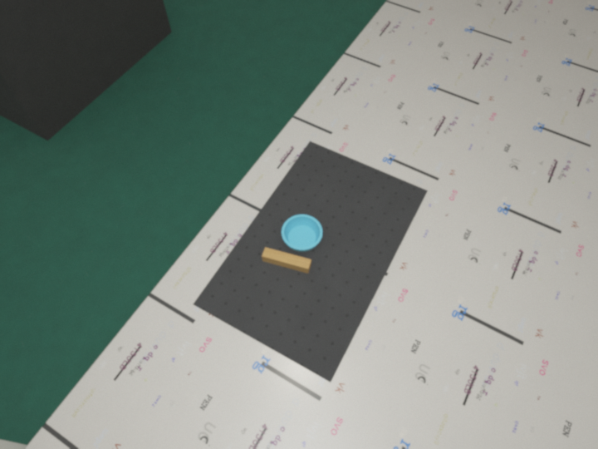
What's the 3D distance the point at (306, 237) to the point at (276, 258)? 76 mm
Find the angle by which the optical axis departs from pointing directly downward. 31°
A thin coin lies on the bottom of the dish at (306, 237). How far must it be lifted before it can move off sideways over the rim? 20 mm
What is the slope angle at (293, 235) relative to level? 1°
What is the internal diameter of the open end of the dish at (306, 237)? 65 mm
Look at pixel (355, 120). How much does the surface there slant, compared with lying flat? 0°
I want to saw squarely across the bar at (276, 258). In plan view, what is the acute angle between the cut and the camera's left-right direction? 73°
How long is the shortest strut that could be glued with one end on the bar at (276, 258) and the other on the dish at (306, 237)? 11 mm
